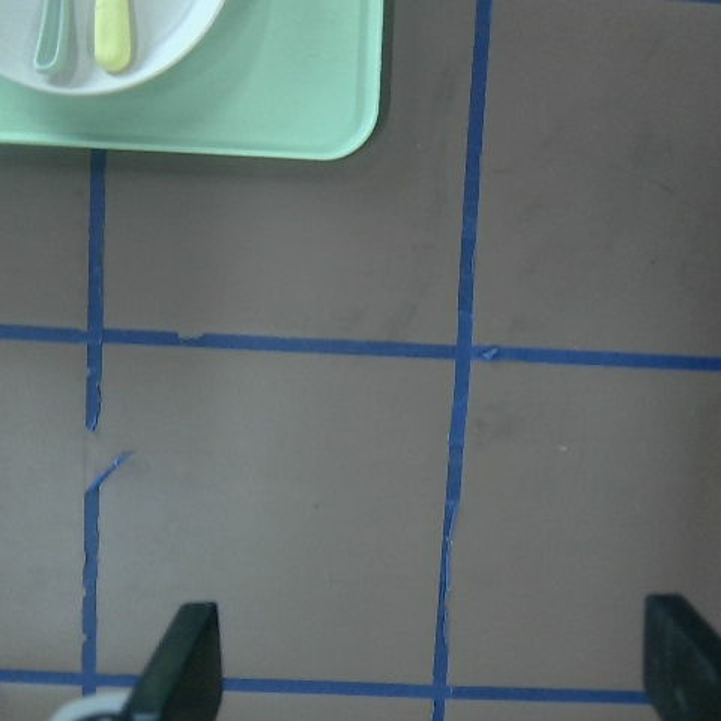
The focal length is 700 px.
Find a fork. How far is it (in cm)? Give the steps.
Position in the image: (113, 38)
Endpoints: (93, 37), (132, 37)
Size in pixels = 132 - 93 = 39 px
Physical size ≈ 2.4 cm
Depth = focal length · physical size / size in pixels = 700 · 2.4 / 39 = 43.1 cm
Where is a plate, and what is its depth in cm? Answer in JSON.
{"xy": [170, 29], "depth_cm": 43.5}
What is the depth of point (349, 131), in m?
0.446
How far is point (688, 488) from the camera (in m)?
0.482
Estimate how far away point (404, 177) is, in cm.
45.1
